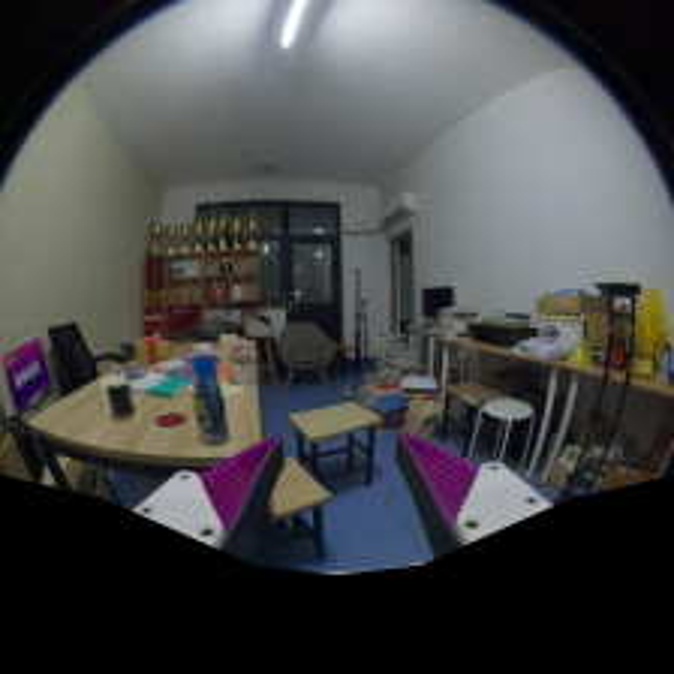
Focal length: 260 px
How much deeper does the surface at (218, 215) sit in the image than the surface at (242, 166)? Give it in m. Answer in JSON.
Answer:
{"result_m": 0.44}
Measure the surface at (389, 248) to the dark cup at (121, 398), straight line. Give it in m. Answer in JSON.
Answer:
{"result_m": 4.25}
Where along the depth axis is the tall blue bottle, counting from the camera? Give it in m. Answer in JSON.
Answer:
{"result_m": 0.48}
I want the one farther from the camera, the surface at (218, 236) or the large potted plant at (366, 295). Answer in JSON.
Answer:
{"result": null}
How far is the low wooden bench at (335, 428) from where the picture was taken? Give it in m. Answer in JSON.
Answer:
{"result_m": 1.22}
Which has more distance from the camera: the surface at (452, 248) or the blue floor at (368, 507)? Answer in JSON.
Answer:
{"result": "surface at (452, 248)"}
